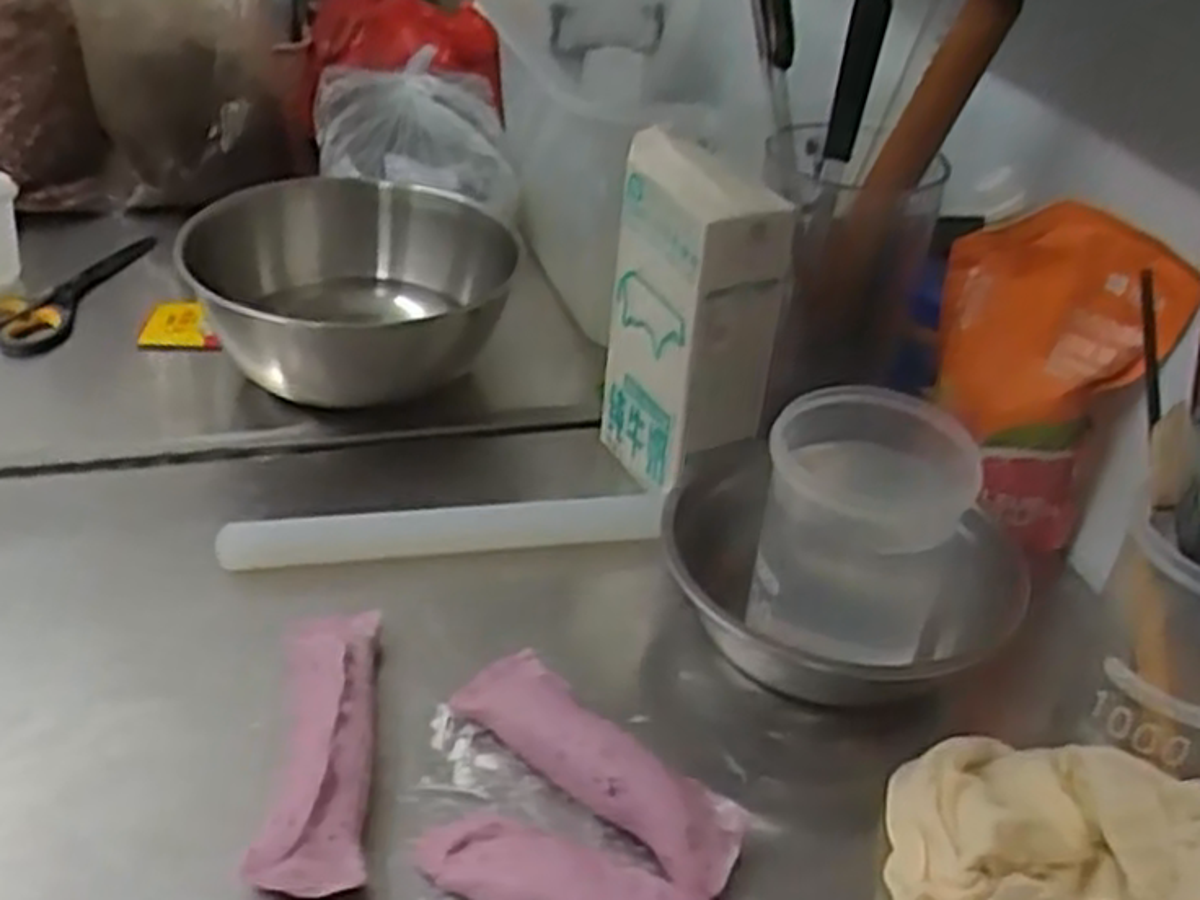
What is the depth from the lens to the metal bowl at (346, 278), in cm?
80.2
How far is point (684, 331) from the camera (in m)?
0.650
